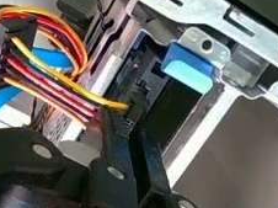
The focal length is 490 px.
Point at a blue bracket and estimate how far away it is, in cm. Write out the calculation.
Position in the image: (192, 70)
Edges: (165, 55), (213, 84)
Apparent size = √((213 − 165)² + (84 − 55)²) = 56 px
Actual size ≈ 1.7 cm
Depth = focal length × actual size / apparent size = 490 × 1.7 / 56 = 14.9 cm
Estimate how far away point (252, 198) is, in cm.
23.0
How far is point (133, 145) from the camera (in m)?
0.156
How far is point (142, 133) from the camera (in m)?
0.158
